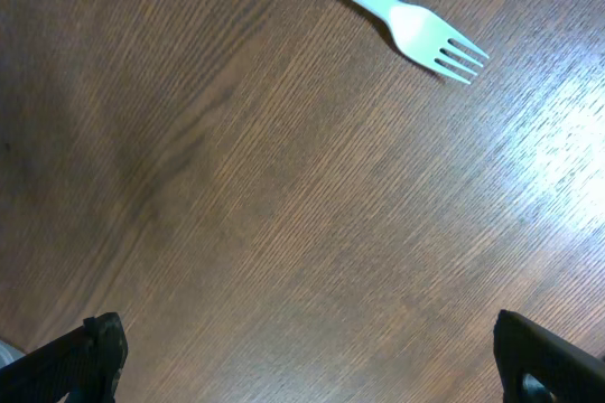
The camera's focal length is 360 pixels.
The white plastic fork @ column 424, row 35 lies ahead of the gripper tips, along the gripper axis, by 6 inches.
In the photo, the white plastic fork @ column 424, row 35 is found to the right of the gripper.
